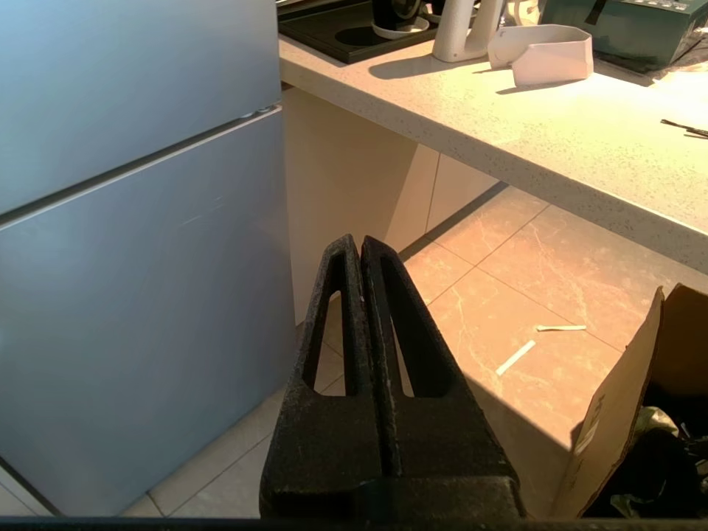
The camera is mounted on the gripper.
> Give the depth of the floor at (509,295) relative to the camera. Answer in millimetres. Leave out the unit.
1655
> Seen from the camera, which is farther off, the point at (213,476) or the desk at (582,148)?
point at (213,476)
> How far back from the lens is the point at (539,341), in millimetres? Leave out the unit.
1522
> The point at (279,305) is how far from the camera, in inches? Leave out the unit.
43.2
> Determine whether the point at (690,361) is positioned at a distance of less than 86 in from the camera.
Yes
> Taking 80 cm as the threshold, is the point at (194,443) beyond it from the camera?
Yes
